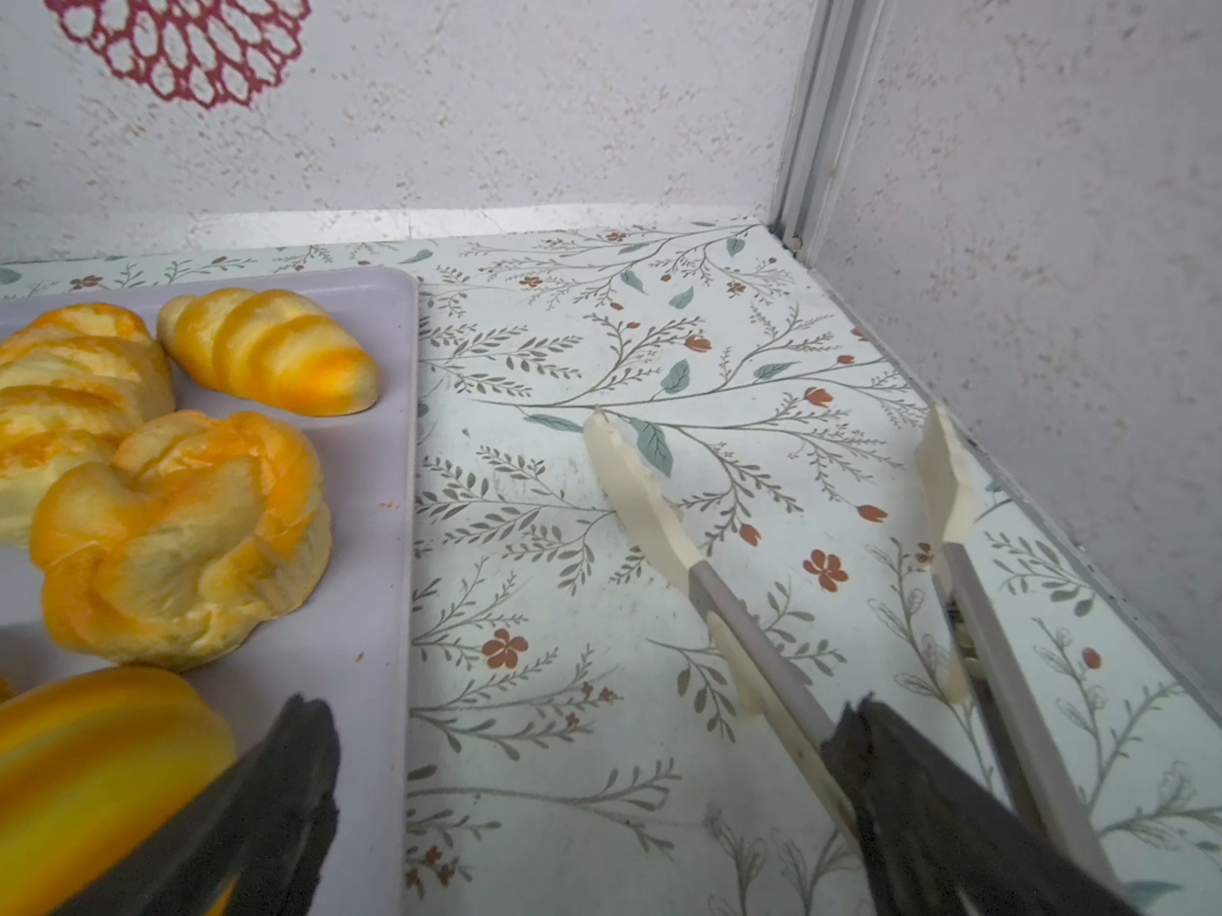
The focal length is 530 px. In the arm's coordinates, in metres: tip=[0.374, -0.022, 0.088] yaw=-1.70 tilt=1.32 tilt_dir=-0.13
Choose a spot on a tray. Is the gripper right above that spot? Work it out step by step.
Tray: at (333, 652)
Spot straight below the gripper: (595, 855)
Offset right in the picture ≈ -0.090 m
Offset up in the picture ≈ 0.053 m
Picture right, in the arm's axes = (cos(yaw), sin(yaw)) = (cos(-1.70), sin(-1.70)) = (-0.129, -0.992)
Picture up, in the arm's axes = (-sin(yaw), cos(yaw)) = (0.992, -0.129)
Move = offset right * picture right + offset up * picture up = -0.090 * (-0.129, -0.992) + 0.053 * (0.992, -0.129) = (0.064, 0.082) m
Goal = tip + move = (0.374, -0.022) + (0.064, 0.082) = (0.438, 0.060) m
Length of the move = sqrt(0.064^2 + 0.082^2) = 0.104 m
Lined up (within 0.02 m)? 0.104 >= 0.02, so no
